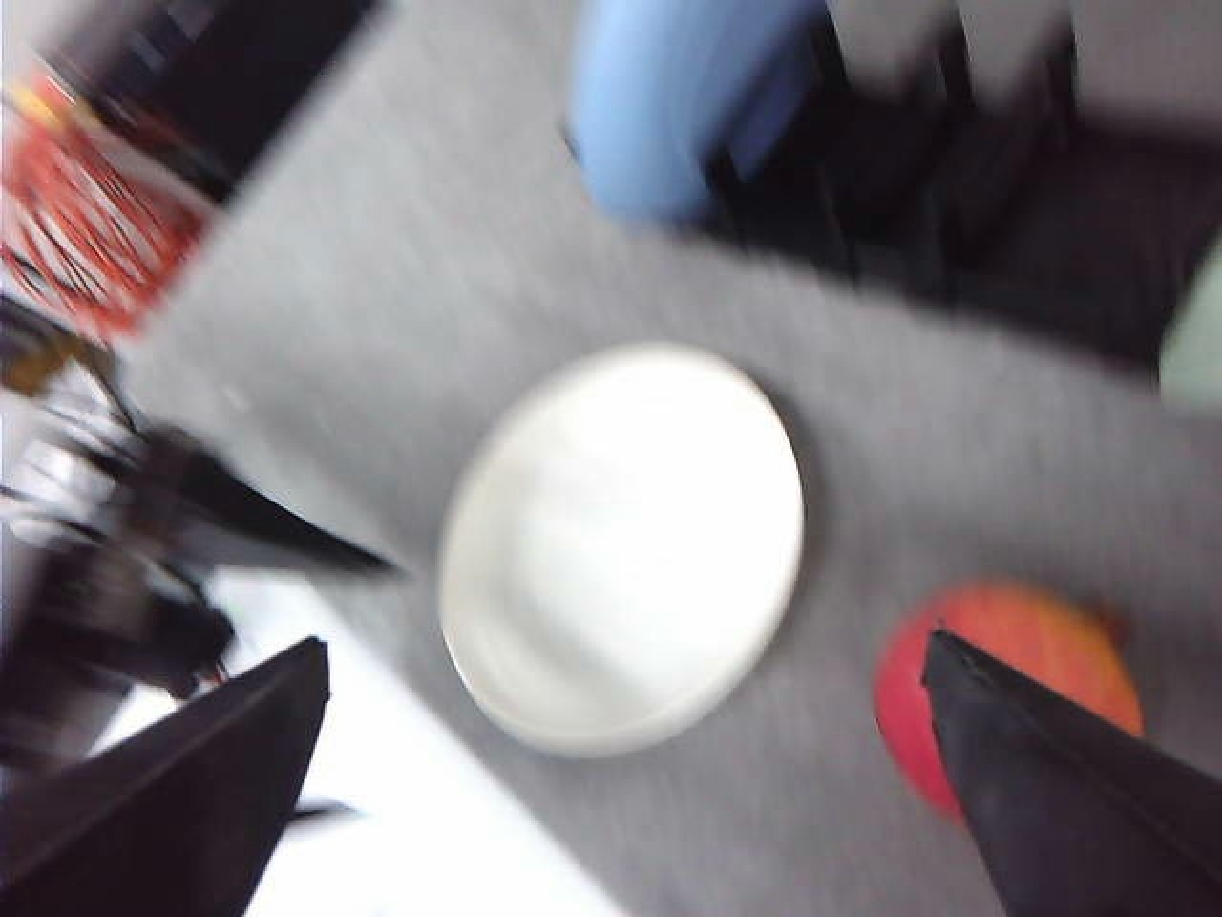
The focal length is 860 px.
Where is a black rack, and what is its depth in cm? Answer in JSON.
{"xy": [1028, 211], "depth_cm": 40.2}
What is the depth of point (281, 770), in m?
0.10
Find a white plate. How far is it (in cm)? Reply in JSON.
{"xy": [621, 545], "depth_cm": 44.1}
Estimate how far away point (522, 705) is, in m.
0.42
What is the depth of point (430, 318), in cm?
60.7
